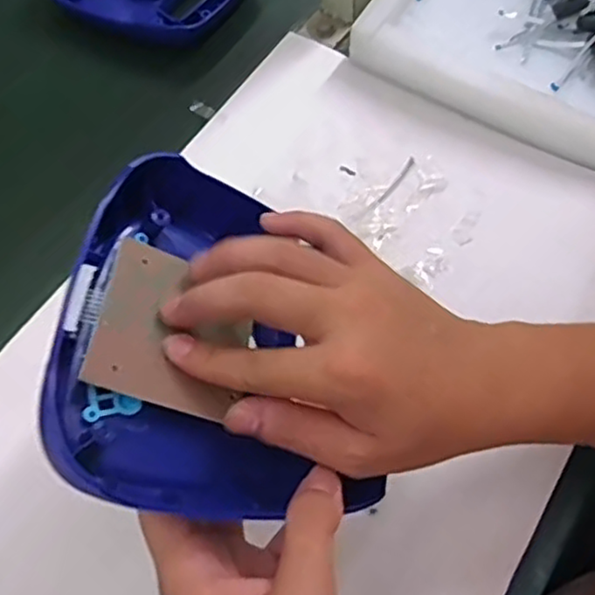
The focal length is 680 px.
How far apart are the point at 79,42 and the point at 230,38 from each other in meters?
0.135

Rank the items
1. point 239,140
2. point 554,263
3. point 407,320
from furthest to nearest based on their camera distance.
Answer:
point 239,140, point 554,263, point 407,320

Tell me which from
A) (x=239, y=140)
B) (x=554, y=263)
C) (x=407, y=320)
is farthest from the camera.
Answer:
(x=239, y=140)

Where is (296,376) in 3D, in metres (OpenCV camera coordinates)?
(0.000, 0.032, 0.304)

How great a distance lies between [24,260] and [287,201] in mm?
245

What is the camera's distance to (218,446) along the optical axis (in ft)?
1.128

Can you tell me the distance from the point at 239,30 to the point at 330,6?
0.301 ft

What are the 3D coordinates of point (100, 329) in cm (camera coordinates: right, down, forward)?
(-8.9, 1.2, 32.0)

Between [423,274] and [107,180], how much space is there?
30.3 centimetres

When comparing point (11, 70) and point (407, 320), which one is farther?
point (11, 70)

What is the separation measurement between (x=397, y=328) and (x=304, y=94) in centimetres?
31.2

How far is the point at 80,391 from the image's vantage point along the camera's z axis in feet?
1.040

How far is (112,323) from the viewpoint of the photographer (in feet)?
1.065

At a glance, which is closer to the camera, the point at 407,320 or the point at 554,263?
the point at 407,320

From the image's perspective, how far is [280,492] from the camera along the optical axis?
0.348 metres

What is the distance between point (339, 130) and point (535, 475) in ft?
0.991

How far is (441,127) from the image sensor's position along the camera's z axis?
545 millimetres

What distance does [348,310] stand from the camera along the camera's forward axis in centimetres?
31.4

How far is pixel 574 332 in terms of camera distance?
0.365m

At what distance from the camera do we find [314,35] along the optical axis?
1.942 ft

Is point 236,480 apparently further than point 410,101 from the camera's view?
No

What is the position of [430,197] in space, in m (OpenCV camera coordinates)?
(0.106, -0.082, 0.526)

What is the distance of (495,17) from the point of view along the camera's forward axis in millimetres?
544
